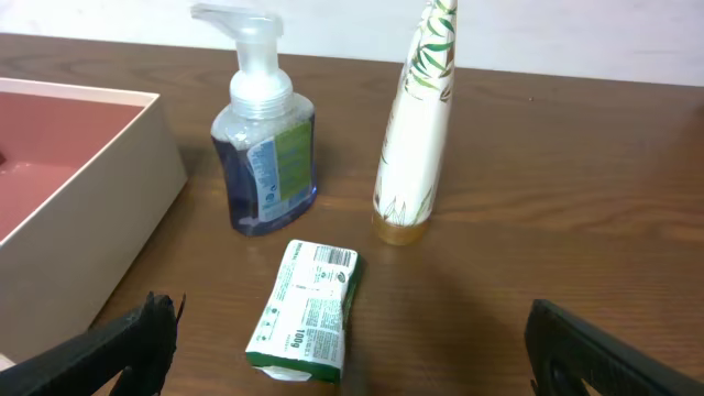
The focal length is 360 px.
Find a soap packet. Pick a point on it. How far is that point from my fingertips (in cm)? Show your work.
Where the fingertips would meet: at (348, 327), depth ≈ 9.5 cm
Soap packet: at (294, 351), depth ≈ 19.9 cm
Forward = object depth - fingertip depth = 19.9 - 9.5 = 10.4 cm
Right of the fingertips ≈ -3.0 cm
Down from the fingertips ≈ 5.2 cm
Total distance = √(forward² + right² + down²) = √(10.4² + (-3.0)² + 5.2²) = 12.0 cm
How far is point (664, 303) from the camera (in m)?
0.27
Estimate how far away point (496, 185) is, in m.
0.36
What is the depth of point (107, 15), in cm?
57.1
